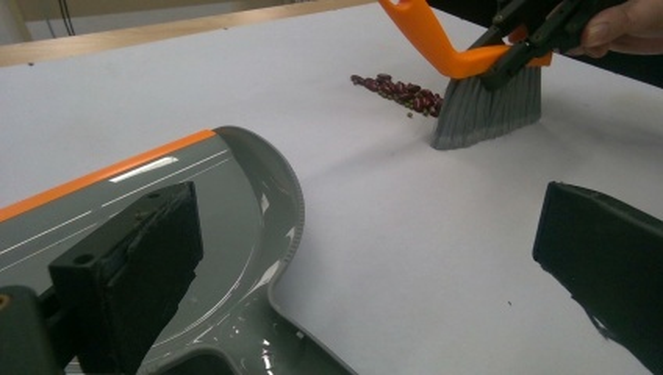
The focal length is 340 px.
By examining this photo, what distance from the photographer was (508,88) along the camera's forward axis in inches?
11.84

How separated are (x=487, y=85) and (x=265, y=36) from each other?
0.275m

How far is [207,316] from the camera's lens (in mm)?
156

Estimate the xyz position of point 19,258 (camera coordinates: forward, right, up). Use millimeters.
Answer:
(163, -151, -34)

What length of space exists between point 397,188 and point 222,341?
152 mm

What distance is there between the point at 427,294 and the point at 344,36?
1.253 feet

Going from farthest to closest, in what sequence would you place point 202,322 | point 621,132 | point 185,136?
point 621,132
point 185,136
point 202,322

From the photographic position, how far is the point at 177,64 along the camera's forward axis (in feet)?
1.099

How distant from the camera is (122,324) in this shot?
62 millimetres

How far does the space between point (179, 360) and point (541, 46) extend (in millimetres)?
308

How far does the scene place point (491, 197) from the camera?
24.8 cm

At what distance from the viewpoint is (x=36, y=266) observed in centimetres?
16.2

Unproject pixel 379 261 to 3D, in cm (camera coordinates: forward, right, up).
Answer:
(19.4, 2.7, -4.2)

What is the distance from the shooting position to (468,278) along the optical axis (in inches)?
7.61

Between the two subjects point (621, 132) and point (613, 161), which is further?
point (621, 132)

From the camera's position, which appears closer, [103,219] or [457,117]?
[103,219]

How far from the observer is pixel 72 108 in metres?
0.261

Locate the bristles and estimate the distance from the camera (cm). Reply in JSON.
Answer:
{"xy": [487, 114], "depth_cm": 30.0}
